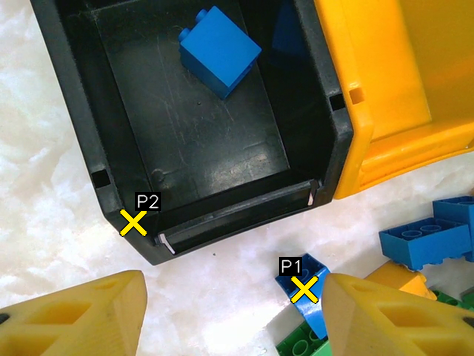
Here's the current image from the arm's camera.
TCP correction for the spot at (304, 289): 4.5 cm right and 7.3 cm down
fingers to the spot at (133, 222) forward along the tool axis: 4.3 cm
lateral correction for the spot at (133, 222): left
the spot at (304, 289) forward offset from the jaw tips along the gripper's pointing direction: 6.8 cm
